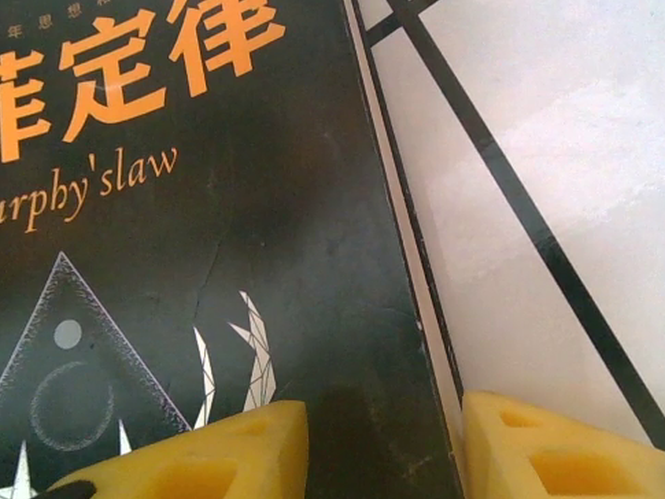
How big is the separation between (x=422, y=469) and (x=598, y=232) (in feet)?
0.166

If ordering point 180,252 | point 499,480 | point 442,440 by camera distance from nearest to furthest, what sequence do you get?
point 499,480 < point 442,440 < point 180,252

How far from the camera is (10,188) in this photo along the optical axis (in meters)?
0.125

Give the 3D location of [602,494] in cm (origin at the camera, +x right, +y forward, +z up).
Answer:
(3.5, 6.9, -3.2)

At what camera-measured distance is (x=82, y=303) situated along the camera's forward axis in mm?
114

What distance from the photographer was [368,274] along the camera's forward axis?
94 millimetres

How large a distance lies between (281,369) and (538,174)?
59mm

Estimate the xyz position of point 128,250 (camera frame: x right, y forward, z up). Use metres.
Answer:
(-0.041, 0.112, 0.000)

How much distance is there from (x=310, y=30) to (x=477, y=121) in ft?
0.121

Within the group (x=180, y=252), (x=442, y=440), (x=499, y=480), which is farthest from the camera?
(x=180, y=252)

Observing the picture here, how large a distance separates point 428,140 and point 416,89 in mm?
11

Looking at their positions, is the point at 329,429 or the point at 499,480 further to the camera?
the point at 329,429

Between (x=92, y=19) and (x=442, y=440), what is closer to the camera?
(x=442, y=440)

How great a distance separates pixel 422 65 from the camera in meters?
0.109

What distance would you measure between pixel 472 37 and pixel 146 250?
0.078m

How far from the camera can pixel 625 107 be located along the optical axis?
0.303 ft

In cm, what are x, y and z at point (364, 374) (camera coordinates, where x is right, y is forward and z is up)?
(0.5, 9.2, -2.1)

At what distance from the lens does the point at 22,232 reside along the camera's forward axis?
0.122 meters

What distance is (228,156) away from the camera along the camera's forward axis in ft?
0.348

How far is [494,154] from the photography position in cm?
10.2

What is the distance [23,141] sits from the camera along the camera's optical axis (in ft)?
0.413

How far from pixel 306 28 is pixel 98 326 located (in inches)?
2.83

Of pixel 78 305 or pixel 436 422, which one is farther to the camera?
pixel 78 305
